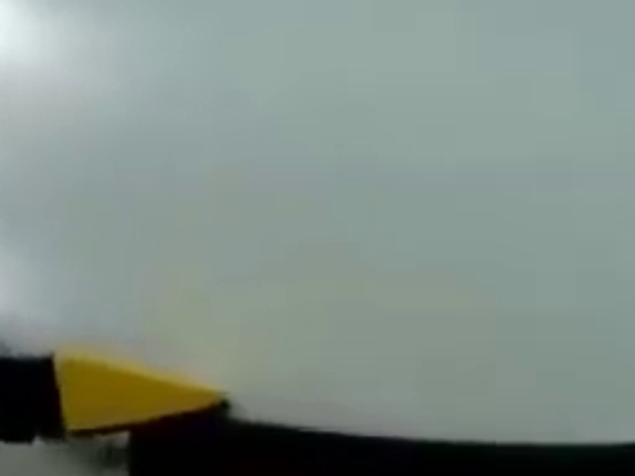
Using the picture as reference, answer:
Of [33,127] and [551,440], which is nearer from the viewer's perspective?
[551,440]

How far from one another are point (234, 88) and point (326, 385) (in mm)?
106

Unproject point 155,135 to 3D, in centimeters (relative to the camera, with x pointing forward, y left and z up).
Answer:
(19.6, 6.3, 4.1)

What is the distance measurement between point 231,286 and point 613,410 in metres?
0.118

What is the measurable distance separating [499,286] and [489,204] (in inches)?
0.83

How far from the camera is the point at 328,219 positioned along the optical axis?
153 mm

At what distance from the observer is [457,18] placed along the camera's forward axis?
5.54 inches

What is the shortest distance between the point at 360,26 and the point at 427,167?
0.175 feet

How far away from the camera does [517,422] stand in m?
0.118

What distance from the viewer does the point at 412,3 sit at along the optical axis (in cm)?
14.9

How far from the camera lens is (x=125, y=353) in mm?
186

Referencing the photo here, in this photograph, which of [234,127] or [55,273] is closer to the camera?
[234,127]

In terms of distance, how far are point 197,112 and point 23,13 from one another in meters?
0.211

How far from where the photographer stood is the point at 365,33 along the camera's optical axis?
15.5 cm

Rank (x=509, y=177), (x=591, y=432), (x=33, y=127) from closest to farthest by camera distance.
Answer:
(x=591, y=432) → (x=509, y=177) → (x=33, y=127)

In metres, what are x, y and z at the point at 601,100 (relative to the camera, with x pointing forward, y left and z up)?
(0.118, -0.074, 0.035)

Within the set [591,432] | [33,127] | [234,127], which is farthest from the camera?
[33,127]

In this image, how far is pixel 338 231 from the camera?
0.150 meters

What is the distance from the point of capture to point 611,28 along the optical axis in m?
0.118

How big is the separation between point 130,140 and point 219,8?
6.5 cm

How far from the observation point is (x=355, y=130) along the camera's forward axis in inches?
6.01

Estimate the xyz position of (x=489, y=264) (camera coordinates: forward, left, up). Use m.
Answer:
(0.128, -0.044, -0.007)

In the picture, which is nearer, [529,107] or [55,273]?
[529,107]
